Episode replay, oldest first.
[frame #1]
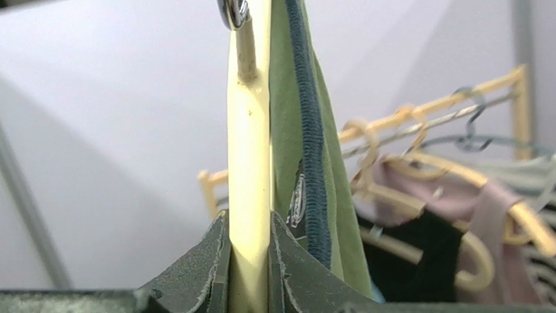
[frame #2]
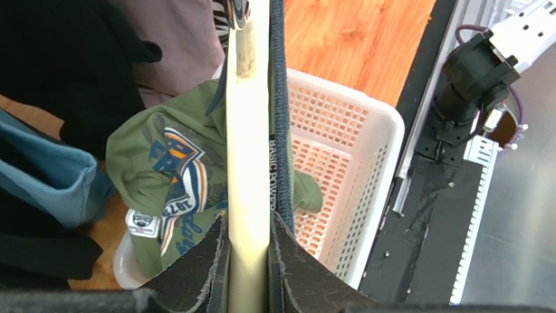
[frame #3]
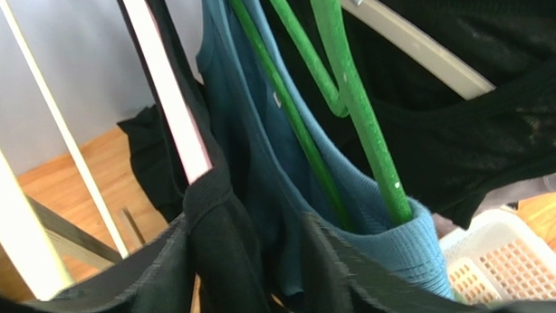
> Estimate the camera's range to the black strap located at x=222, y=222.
4.6 inches
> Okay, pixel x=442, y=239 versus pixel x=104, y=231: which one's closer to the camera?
pixel x=442, y=239
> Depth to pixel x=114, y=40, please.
21.0 inches
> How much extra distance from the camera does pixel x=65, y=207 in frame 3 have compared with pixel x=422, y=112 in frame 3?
12.6 inches
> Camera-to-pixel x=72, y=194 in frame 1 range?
30.8 inches
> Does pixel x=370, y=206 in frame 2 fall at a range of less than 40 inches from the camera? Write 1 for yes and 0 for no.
1
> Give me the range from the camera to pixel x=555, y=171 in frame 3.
9.2 inches
